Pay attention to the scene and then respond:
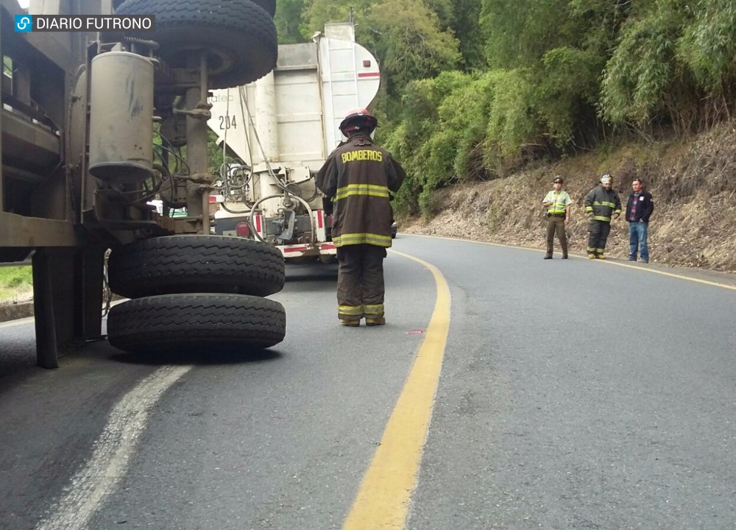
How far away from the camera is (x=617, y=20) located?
66.9ft

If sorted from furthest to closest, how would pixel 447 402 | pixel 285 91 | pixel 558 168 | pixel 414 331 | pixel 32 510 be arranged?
1. pixel 558 168
2. pixel 285 91
3. pixel 414 331
4. pixel 447 402
5. pixel 32 510

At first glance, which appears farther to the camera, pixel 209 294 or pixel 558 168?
pixel 558 168

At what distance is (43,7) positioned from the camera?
4340 mm

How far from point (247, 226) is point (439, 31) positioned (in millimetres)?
37807

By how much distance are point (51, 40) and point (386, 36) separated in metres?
41.6

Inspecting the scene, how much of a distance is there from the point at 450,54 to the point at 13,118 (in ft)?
138

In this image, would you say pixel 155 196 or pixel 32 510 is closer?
pixel 32 510

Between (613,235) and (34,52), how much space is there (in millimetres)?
17979

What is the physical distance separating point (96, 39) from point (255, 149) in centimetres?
653

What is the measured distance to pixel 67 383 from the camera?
4.56 metres

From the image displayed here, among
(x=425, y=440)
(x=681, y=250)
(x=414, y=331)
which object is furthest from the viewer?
(x=681, y=250)

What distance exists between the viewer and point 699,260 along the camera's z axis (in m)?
14.8

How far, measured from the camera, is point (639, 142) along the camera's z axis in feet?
71.3

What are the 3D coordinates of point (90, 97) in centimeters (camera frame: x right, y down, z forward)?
(-157, -95, 455)

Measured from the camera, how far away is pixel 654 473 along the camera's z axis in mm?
3145

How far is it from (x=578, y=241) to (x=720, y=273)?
9.94m

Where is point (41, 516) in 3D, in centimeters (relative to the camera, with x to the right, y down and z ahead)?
(-111, 85, 274)

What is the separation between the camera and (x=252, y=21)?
5.24 m

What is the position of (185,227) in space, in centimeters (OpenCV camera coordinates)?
(-126, -26, 557)

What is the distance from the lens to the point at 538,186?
28.0m

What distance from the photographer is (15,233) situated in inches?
155

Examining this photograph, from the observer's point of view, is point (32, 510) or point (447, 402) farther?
point (447, 402)
